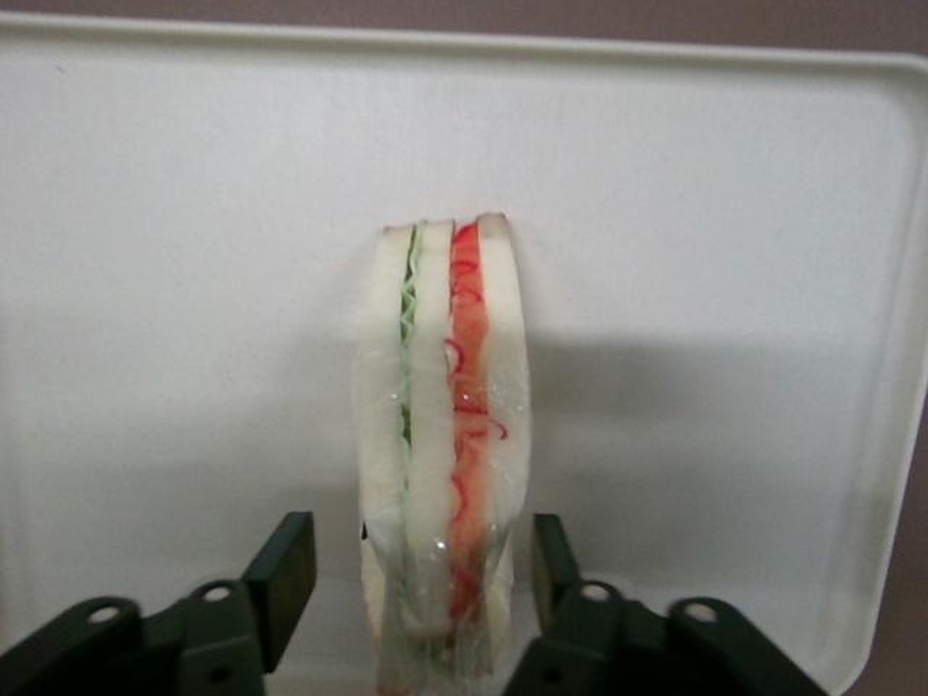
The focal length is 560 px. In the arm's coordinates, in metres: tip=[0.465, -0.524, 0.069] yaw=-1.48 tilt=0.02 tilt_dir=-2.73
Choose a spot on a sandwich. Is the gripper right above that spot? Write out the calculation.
Sandwich: pixel (445, 464)
Spot straight below the gripper: (426, 535)
Error right in the picture ≈ 0.006 m
Error up in the picture ≈ 0.027 m
Picture right, in the arm's axes = (cos(yaw), sin(yaw)) = (cos(-1.48), sin(-1.48)) = (0.091, -0.996)
Picture up, in the arm's axes = (-sin(yaw), cos(yaw)) = (0.996, 0.091)
Move = error right × picture right + error up × picture up = 0.006 × (0.091, -0.996) + 0.027 × (0.996, 0.091) = (0.027, -0.004) m
Target = tip + move = (0.465, -0.524) + (0.027, -0.004) = (0.492, -0.528) m
Length of the move = √(0.027² + (-0.004)²) = 0.027 m
Lined up (within 0.02 m)? 0.027 ≥ 0.02, so no
